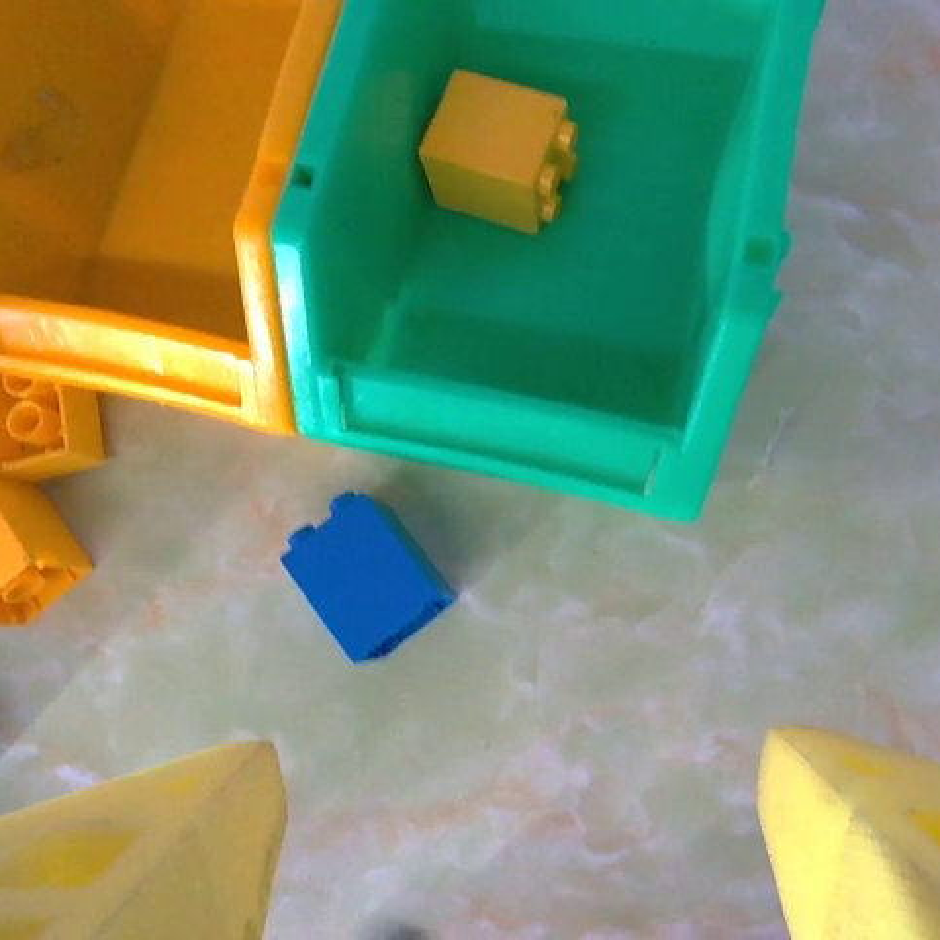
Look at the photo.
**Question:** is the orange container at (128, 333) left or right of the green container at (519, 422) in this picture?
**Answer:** left

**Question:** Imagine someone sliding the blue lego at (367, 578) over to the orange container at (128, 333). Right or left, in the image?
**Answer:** left

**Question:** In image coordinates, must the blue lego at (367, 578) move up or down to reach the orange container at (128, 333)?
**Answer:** up

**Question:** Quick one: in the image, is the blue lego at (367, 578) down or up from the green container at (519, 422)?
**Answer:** down

